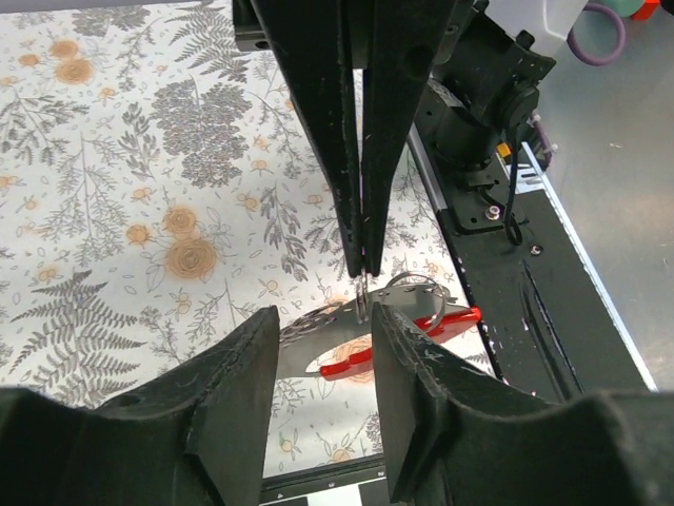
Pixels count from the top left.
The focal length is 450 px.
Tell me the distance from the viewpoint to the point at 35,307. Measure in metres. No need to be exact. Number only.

0.37

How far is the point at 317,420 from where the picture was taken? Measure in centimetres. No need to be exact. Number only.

35

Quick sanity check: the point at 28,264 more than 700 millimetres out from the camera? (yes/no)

No.

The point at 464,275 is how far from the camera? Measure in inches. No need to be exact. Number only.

16

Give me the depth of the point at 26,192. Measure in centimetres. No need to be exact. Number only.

42

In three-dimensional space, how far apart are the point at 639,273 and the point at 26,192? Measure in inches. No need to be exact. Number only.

23

